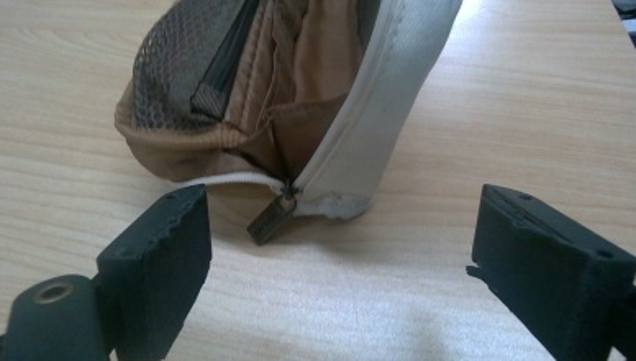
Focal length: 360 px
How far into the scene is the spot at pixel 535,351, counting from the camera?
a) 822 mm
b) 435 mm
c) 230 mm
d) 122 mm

d

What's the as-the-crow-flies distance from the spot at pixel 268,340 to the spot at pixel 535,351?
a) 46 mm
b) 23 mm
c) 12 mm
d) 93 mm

d

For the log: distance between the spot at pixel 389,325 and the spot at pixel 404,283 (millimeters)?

18 mm.

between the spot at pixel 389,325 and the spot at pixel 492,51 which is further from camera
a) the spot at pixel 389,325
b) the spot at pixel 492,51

b

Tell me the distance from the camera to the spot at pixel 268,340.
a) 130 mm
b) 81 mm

a

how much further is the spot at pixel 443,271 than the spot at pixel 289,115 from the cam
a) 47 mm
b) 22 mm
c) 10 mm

b

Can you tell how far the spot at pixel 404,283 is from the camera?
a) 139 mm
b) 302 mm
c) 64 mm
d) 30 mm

a

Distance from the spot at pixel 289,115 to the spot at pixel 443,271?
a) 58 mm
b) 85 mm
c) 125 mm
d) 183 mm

b

